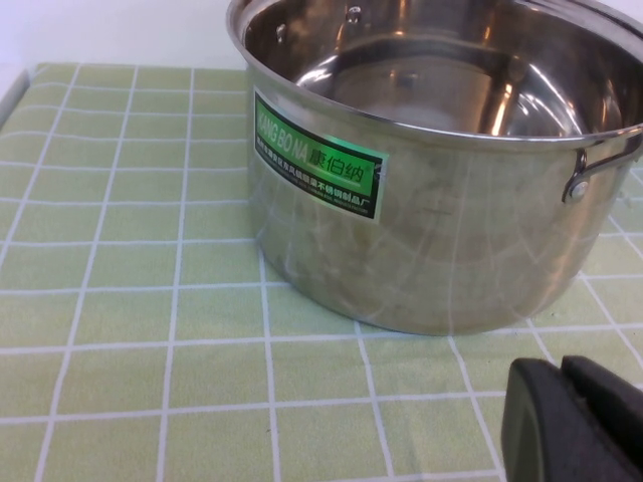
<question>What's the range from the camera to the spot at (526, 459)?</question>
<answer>98 millimeters</answer>
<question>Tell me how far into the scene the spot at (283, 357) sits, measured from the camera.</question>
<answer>318 millimeters</answer>
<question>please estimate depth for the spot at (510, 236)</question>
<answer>289 millimeters</answer>
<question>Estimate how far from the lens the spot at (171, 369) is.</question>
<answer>308 millimeters</answer>
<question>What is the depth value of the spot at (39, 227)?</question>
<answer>387 millimeters</answer>
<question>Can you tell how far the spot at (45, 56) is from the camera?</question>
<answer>575 millimeters</answer>
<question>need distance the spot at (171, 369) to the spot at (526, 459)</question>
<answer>237 millimeters</answer>
